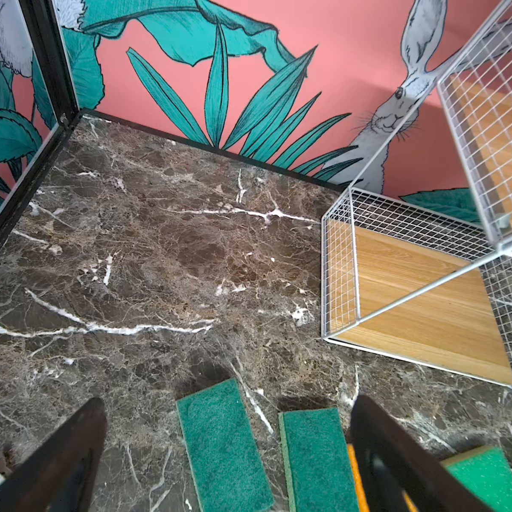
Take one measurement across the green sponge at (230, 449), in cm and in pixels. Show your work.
Real size ≈ 7.1 cm
Endpoints: (189, 462), (255, 442)
Apparent size = sqrt((255 - 189)^2 + (462 - 442)^2) = 69 px
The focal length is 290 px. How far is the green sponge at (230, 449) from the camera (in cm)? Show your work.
Depth = focal length * real size / apparent size = 290 * 7.1 / 69 = 29.8 cm
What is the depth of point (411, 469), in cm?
6.6
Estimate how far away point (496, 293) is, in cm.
50.7
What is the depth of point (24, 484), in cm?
6.1
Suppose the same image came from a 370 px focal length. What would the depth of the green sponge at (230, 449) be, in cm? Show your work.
Depth = focal length * real size / apparent size = 370 * 7.1 / 69 = 38.1 cm
